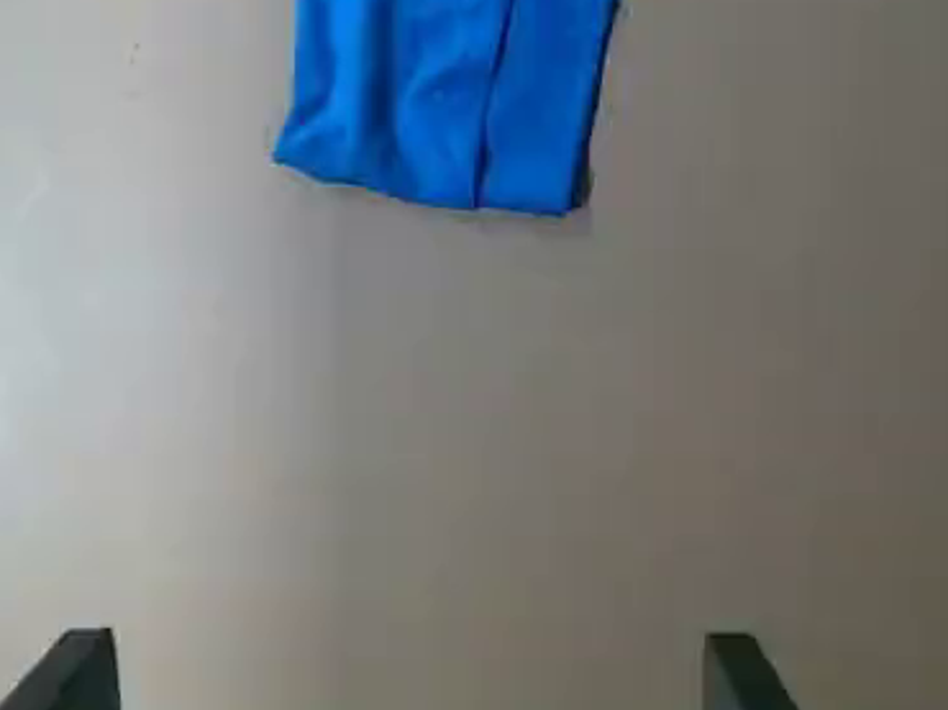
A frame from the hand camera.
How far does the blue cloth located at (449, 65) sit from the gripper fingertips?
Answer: Around 433 millimeters to the blue cloth located at (449, 65).
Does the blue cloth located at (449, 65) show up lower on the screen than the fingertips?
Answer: No.
